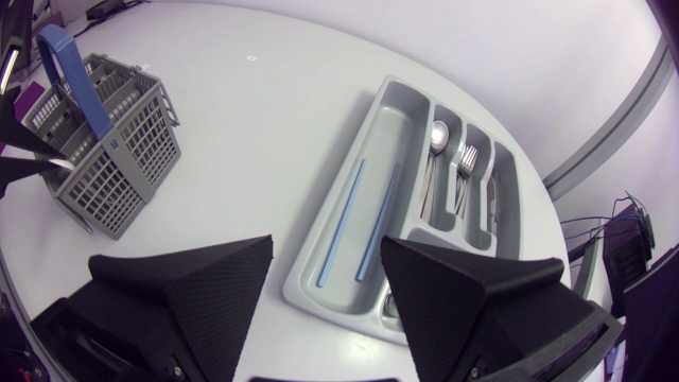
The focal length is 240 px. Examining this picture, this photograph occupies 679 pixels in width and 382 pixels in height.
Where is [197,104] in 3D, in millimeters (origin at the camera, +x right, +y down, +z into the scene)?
(-203, -115, 320)

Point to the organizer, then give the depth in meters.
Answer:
(317, 277), 0.230 meters

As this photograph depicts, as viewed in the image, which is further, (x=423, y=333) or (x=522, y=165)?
(x=522, y=165)

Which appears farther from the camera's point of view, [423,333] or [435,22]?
[435,22]

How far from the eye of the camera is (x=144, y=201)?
0.213 metres

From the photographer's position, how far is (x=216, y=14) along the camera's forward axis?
511 millimetres

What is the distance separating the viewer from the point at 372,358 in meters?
0.195

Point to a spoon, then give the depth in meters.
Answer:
(439, 134), 0.367 meters

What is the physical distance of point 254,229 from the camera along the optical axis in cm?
24.5

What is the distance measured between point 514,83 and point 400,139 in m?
0.472

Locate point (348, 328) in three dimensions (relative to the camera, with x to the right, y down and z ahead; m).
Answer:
(0.019, 0.151, 0.210)

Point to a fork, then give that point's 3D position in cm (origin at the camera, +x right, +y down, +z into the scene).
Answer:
(465, 159), at (23.2, -3.3, 36.7)

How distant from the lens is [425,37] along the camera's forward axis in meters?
0.513

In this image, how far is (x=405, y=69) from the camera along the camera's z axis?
514 millimetres

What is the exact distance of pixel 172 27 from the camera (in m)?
0.448

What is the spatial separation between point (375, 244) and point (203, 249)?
8.51 inches

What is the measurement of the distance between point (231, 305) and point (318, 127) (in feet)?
0.978

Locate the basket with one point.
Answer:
(111, 159)

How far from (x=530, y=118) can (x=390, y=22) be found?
51.5 cm

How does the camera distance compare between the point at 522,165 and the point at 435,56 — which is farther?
the point at 435,56

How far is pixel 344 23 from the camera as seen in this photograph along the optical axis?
55.6 cm
